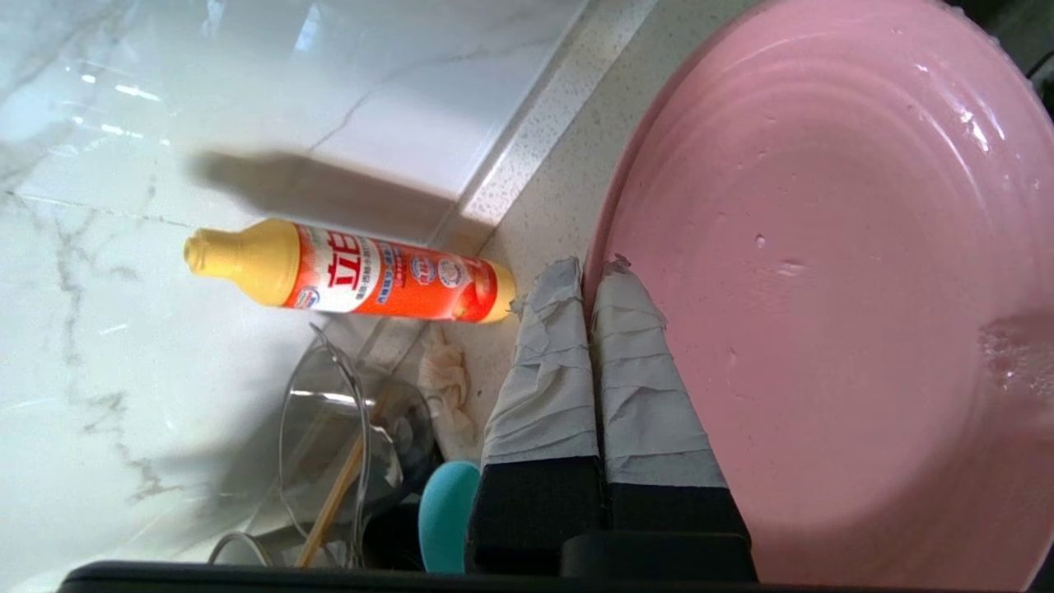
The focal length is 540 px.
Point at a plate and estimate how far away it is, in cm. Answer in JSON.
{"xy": [823, 289], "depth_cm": 18.1}
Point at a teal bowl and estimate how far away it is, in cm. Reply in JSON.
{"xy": [449, 511], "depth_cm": 44.3}
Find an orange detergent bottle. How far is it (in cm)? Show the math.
Pixel: (346, 272)
Edges: (183, 252), (515, 290)
Size in the image = sqrt((515 - 183)^2 + (290 - 252)^2) = 334 px
Real size: about 23.8 cm
Depth = focal length * real size / size in the image = 540 * 23.8 / 334 = 38.5 cm
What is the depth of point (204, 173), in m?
0.36
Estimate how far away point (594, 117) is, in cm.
43.2
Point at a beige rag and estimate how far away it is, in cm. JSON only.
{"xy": [445, 380], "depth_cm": 49.5}
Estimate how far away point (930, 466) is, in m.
0.19
